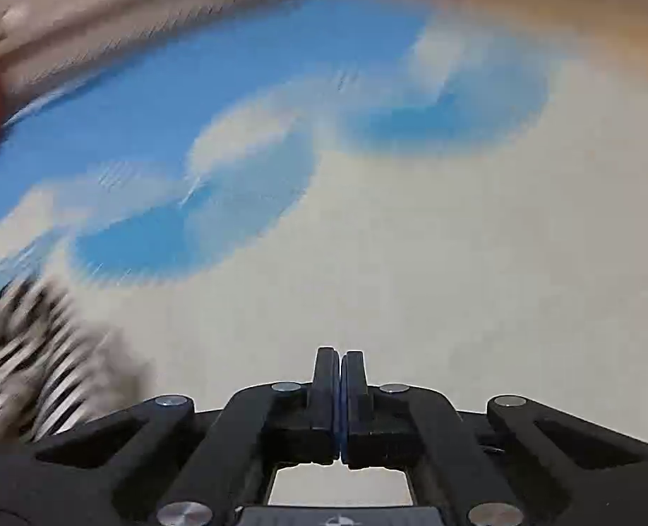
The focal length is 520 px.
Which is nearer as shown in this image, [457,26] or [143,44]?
[457,26]

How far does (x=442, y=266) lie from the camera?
36.4 cm

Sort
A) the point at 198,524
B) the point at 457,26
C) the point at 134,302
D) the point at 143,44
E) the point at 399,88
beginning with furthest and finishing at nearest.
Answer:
the point at 143,44 → the point at 457,26 → the point at 399,88 → the point at 134,302 → the point at 198,524

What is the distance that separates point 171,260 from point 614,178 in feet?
1.241

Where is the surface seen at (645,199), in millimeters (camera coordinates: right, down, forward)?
(251, -47, 364)

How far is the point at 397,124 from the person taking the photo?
0.542 m

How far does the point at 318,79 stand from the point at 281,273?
0.392 metres

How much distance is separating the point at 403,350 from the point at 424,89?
382 mm

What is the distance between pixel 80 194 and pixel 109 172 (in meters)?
0.049

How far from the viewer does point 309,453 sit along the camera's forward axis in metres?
0.090

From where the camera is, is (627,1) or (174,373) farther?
(627,1)

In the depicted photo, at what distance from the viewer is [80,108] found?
0.896 meters

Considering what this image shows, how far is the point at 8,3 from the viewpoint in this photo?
1115 mm

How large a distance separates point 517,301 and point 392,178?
18.5 centimetres

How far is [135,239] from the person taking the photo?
0.485 m

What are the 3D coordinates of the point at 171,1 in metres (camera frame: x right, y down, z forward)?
(-0.399, -0.668, 1.226)

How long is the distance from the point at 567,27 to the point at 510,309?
570 millimetres

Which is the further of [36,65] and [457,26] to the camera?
[36,65]

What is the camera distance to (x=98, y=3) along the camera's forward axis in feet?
3.817

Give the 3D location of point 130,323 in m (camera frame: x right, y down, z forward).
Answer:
(-0.147, 0.047, 0.389)

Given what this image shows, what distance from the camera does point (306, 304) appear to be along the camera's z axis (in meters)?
0.365

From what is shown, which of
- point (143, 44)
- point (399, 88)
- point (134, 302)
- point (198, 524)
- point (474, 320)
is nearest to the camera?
point (198, 524)

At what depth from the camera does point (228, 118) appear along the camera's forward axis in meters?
0.665
